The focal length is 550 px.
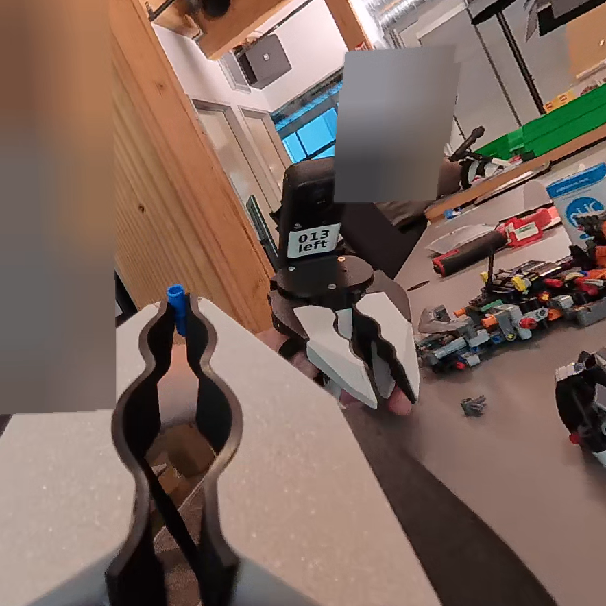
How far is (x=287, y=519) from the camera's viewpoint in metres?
0.07

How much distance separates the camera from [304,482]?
8.0 cm

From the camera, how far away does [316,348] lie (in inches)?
14.44

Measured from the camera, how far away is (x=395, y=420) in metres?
0.41

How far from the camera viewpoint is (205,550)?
7.3 centimetres

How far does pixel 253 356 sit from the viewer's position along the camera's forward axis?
108mm

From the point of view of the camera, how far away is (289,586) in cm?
6.4

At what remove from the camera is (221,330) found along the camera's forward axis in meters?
0.12
